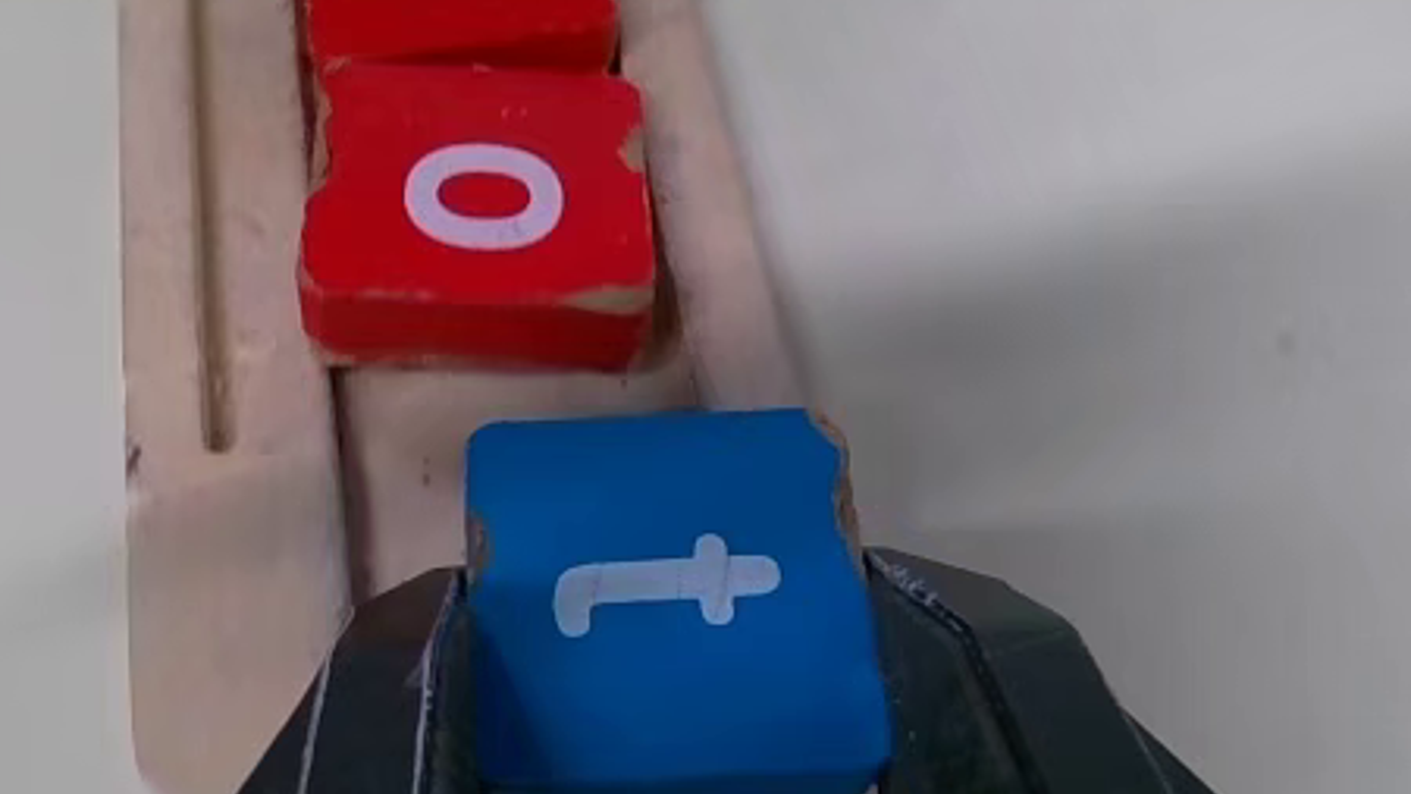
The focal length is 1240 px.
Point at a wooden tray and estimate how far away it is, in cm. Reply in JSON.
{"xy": [290, 484], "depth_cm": 11.5}
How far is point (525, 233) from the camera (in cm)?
11.6
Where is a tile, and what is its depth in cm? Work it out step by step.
Position in the image: (666, 585)
Edge pixels: (474, 623), (866, 603)
Size in pixels = sqrt((866 - 474)**2 + (623 - 603)**2) = 393 px
Actual size ~ 2.9 cm
Distance from the camera = focal length * actual size / size in pixels = 1240 * 2.9 / 393 = 9.2 cm
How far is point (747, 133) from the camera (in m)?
0.133
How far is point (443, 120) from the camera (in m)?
0.123
